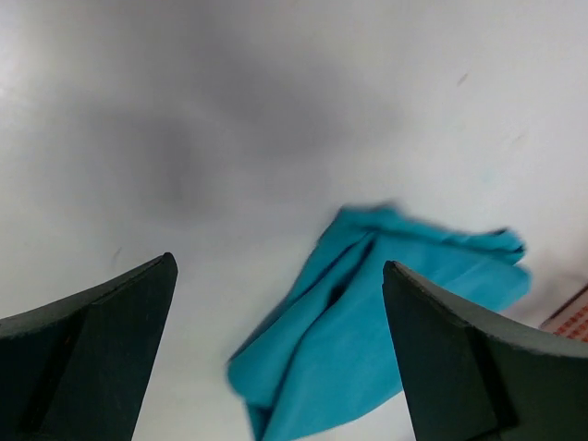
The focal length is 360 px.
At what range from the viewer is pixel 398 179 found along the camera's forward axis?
22.5 cm

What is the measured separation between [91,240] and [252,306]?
0.366ft

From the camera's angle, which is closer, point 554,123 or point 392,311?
point 392,311

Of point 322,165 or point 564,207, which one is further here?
point 564,207

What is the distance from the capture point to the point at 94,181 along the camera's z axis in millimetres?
153

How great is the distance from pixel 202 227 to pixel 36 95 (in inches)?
3.55

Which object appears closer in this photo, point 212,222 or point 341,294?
point 212,222

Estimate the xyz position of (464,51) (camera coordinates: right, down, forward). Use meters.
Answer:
(0.089, -0.088, 0.187)

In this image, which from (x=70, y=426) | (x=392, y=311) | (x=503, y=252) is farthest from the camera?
(x=503, y=252)

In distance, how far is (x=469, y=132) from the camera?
22.4 cm

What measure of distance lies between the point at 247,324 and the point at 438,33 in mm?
208

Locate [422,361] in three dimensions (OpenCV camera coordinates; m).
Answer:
(0.037, 0.041, 0.105)

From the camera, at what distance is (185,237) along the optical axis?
0.188m

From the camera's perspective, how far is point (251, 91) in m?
0.157

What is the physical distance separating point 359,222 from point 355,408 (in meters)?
0.181

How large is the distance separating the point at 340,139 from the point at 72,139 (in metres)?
0.122

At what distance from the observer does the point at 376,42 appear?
0.166 meters

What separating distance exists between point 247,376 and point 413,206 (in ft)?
0.565

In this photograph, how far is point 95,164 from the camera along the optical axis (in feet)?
0.489

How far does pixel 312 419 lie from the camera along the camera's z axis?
291mm

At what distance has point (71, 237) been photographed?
0.164m

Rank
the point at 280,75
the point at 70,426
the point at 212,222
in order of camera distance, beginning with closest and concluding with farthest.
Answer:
the point at 70,426 → the point at 280,75 → the point at 212,222

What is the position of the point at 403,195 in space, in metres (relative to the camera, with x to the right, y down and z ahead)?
(0.071, -0.016, 0.236)
